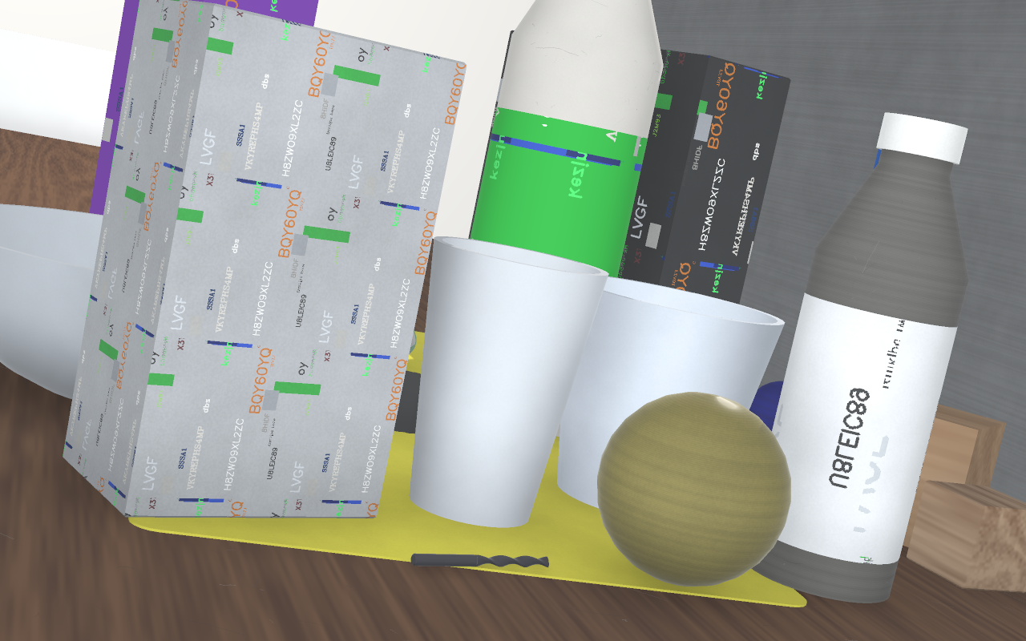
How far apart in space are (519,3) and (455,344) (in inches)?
150.38

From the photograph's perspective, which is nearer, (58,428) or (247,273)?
(247,273)

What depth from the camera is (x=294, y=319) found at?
0.461 m

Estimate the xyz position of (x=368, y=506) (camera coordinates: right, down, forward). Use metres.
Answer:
(-0.050, 0.064, 0.494)

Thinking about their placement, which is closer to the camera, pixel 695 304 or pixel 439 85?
pixel 439 85

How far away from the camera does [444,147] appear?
479mm

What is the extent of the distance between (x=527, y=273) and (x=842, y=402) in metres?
0.122

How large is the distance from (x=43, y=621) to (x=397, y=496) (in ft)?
0.629

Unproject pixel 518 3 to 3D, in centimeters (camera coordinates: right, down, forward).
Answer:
(1.5, -93.3, 420.5)

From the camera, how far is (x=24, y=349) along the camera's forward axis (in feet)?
1.764

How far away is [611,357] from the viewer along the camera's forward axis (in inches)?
22.10

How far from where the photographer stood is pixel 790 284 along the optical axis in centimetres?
147.7

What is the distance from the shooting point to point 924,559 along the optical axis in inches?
23.31

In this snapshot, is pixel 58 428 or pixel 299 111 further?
pixel 58 428

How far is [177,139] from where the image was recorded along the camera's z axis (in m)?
0.435

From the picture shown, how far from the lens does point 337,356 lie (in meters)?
0.474

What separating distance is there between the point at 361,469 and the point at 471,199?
3.803 meters
